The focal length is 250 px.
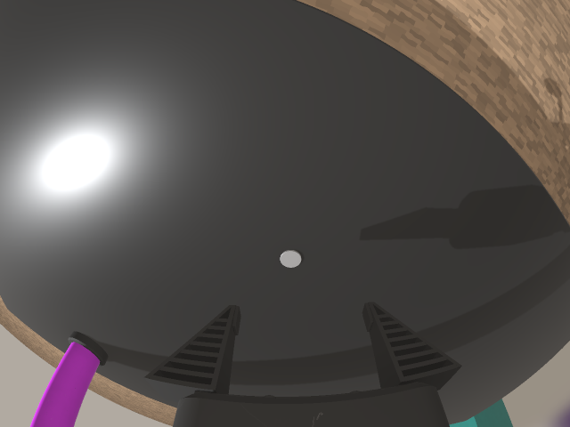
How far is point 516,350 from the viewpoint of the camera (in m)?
0.342

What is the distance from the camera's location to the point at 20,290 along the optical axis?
0.998ft

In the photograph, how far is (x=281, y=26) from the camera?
138mm

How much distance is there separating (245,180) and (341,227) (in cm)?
8.7

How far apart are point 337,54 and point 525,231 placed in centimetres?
28.5

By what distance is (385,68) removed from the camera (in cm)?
14.8

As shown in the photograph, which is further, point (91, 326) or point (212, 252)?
point (91, 326)

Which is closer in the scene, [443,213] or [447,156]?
[447,156]

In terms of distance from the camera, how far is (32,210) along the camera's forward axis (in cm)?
21.2

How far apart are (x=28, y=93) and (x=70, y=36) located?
0.087 metres

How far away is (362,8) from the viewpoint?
1.971 ft

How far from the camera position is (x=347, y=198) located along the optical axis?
0.640 feet

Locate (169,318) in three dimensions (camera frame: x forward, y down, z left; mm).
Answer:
(275, 131, 143)

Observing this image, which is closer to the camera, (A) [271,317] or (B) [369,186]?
(B) [369,186]

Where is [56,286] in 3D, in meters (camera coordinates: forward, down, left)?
(0.275, 0.116, 0.361)

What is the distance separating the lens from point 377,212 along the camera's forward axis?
199mm

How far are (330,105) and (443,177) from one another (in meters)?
0.111
